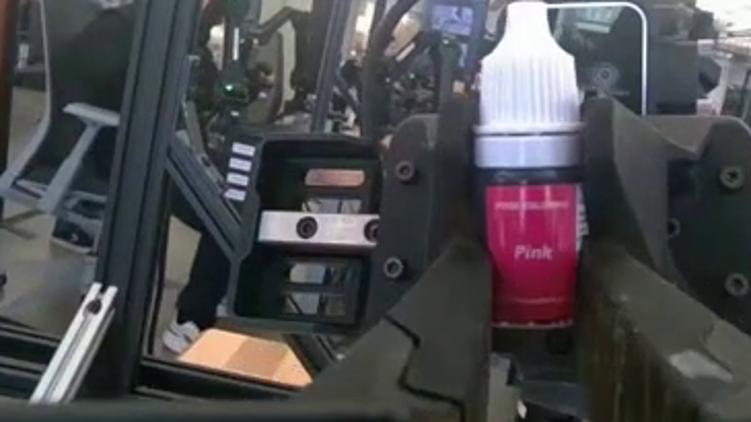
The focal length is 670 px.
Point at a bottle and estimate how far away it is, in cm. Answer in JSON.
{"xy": [529, 120], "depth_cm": 9.9}
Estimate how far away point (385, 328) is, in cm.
7.2
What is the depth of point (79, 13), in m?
2.067
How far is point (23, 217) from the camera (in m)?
2.775
